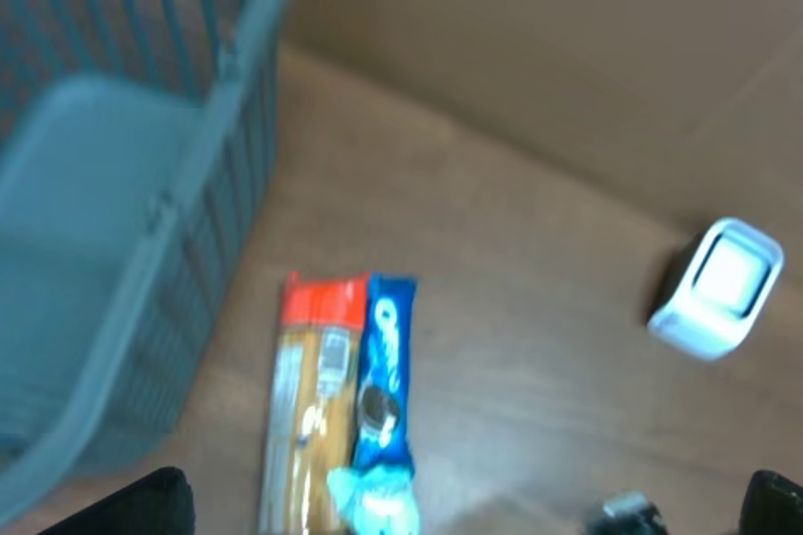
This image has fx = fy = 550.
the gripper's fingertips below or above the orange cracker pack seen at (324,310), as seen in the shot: below
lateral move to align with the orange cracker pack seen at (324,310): 0.125 m left
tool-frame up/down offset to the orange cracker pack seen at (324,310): 0.155 m down
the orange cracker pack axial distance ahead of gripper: 0.382 m
